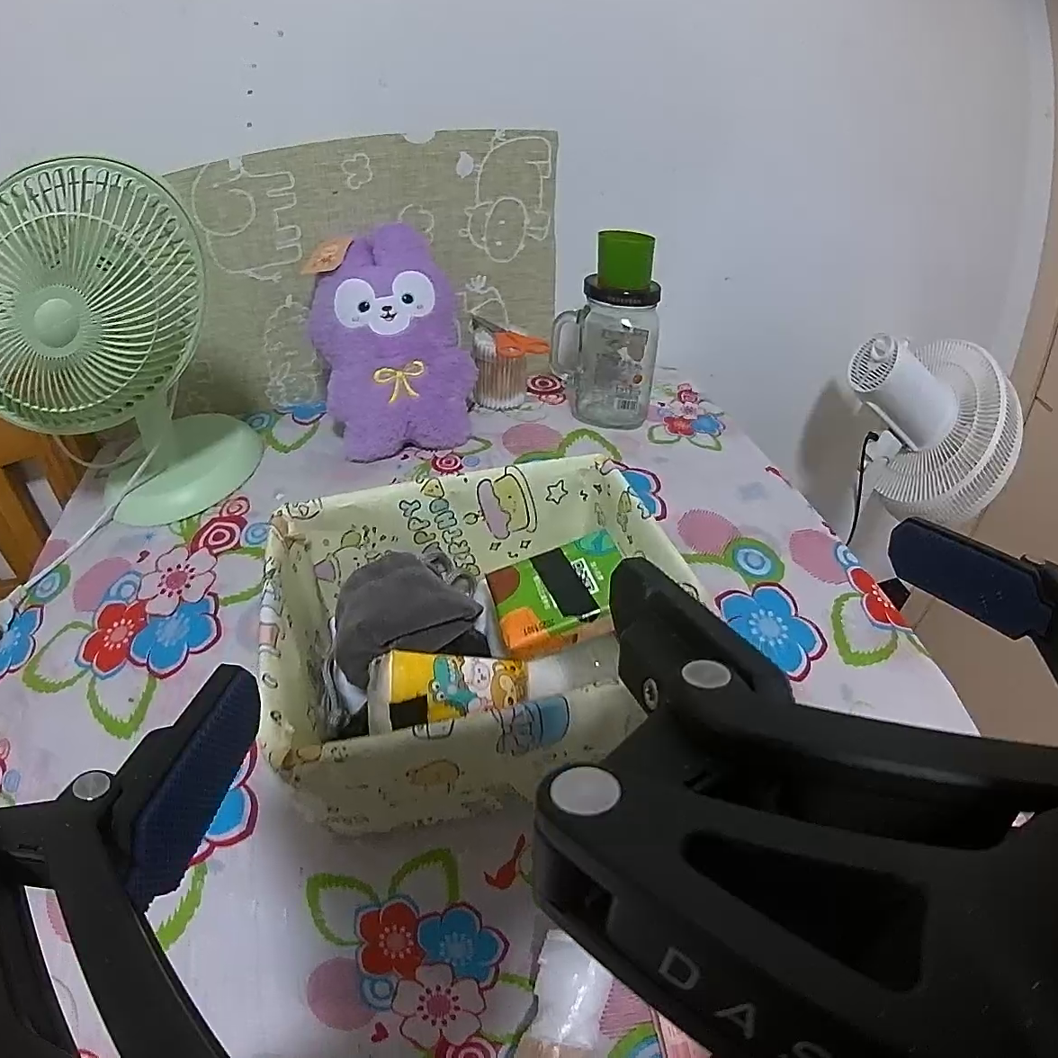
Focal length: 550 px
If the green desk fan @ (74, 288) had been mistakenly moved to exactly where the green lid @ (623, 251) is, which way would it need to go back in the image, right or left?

left

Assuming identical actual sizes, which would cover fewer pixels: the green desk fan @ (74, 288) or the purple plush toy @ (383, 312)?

the purple plush toy

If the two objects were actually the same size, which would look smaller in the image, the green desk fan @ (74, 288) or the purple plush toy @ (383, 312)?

the purple plush toy

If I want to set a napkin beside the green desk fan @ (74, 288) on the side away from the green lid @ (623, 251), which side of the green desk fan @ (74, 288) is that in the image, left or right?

left

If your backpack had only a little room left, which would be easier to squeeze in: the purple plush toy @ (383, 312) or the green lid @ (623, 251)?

the green lid

